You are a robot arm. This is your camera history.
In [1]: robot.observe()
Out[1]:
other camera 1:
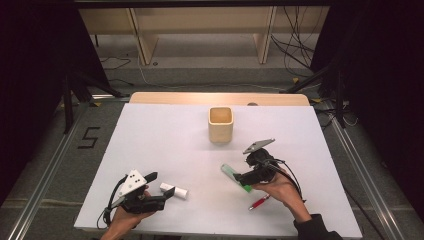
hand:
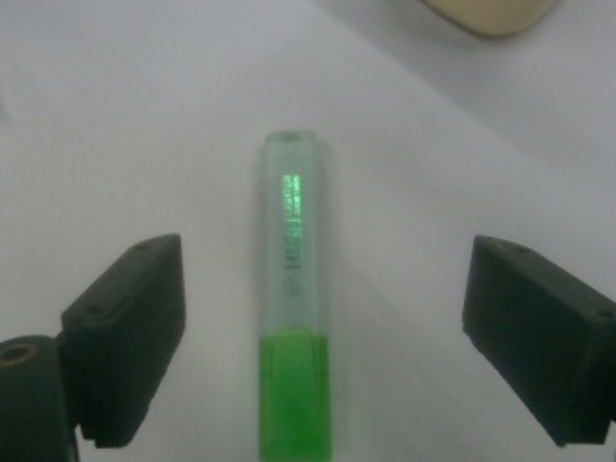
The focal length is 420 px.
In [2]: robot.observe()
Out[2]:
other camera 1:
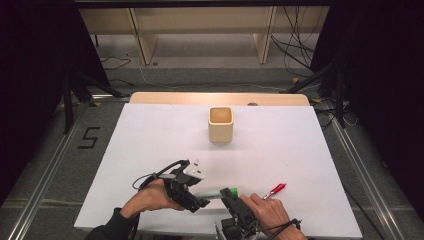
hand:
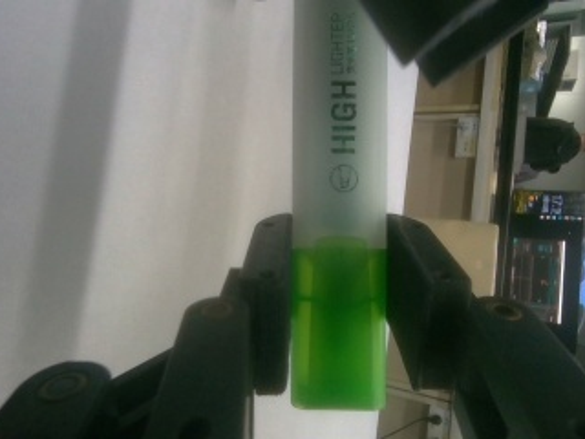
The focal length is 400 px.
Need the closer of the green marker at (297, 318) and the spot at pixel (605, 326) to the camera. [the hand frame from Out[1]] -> The spot at pixel (605, 326).
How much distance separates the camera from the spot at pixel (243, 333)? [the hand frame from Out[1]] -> 6.2 inches.
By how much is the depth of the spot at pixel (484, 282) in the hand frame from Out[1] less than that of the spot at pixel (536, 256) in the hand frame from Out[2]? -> 42.9 inches.
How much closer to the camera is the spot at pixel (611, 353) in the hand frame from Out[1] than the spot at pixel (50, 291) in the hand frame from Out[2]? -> 1.7 inches.
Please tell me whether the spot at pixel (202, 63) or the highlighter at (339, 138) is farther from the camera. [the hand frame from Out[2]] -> The spot at pixel (202, 63).
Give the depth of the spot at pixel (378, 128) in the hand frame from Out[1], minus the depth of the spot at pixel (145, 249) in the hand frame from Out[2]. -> 1.8 inches.
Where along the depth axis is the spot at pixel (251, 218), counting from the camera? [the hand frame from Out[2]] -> 7.8 inches.
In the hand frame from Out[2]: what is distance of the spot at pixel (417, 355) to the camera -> 2.9 inches.
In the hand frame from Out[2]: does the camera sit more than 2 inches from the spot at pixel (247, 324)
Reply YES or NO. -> YES.
